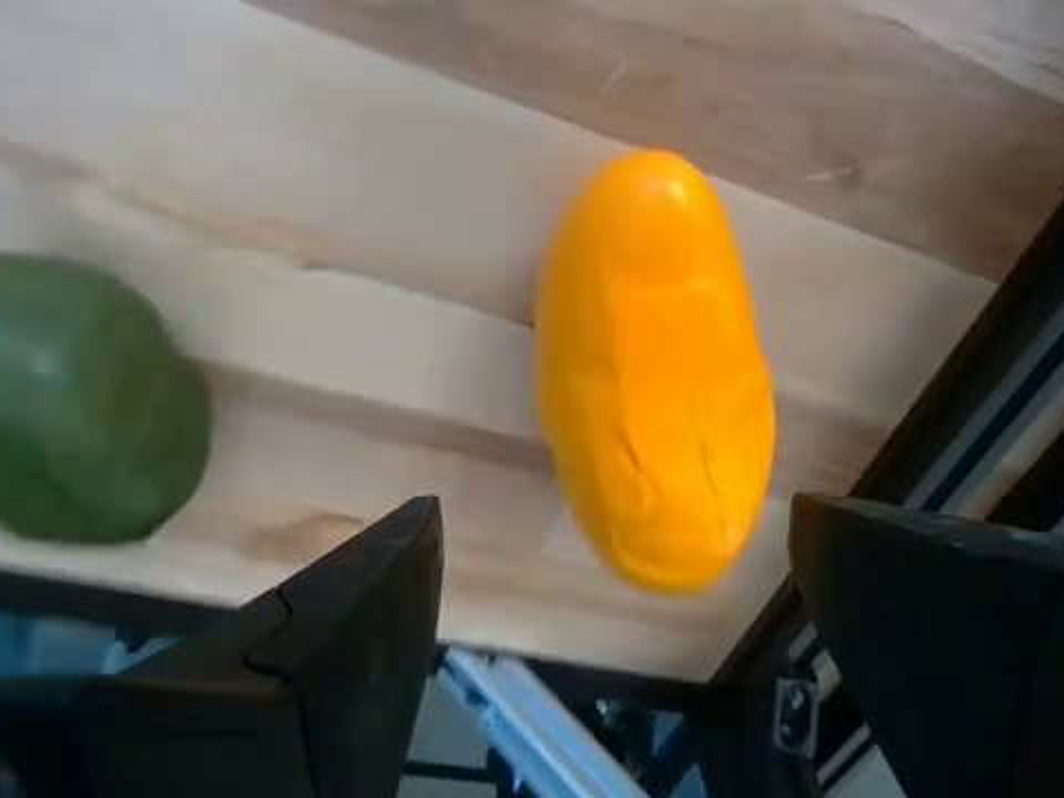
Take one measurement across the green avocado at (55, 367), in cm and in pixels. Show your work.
Actual span ~ 6.3 cm
Opposite edges: (55, 258), (55, 541)
Apparent span = 541 - 258 = 283 px
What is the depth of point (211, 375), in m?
0.192
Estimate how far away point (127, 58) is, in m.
0.149
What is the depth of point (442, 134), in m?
0.163
